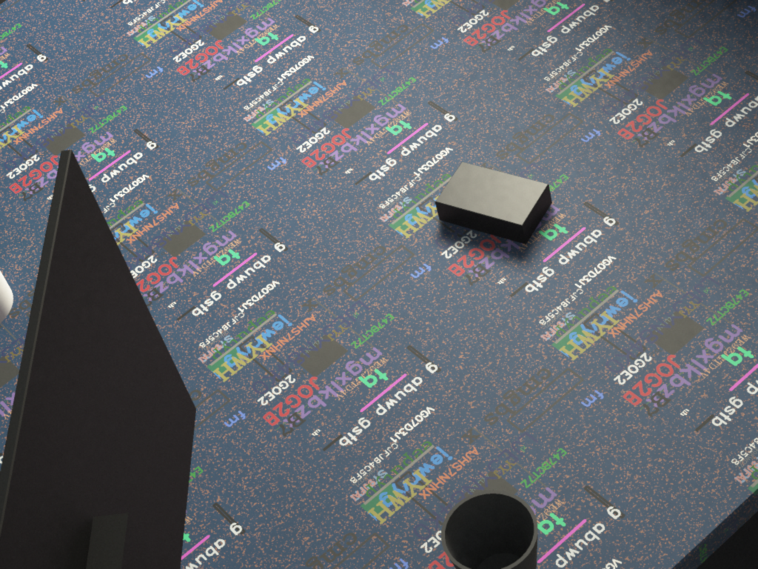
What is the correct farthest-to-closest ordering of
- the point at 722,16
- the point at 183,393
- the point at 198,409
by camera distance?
1. the point at 722,16
2. the point at 198,409
3. the point at 183,393

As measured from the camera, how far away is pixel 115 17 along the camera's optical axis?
1951 mm

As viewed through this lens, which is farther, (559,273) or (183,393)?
(559,273)

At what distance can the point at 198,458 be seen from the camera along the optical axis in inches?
59.06

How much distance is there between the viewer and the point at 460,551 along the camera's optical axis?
1.33m

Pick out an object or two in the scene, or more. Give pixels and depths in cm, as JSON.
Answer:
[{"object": "box", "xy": [494, 202], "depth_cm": 159.4}]

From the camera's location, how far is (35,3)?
2.00 m

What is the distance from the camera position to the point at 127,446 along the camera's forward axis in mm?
1225

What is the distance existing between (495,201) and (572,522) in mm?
357

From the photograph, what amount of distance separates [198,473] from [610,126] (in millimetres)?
546

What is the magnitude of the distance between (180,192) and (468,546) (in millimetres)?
571

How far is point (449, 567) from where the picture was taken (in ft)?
4.50

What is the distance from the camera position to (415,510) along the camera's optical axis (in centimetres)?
141.6

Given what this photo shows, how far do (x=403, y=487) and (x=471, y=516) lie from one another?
0.379 ft

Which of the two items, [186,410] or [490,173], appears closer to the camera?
[186,410]

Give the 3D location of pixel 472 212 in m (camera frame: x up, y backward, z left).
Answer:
(0.070, -1.592, -0.090)

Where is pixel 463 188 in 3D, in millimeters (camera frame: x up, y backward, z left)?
(94, -1614, -82)

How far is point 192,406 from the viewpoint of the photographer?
1410 mm
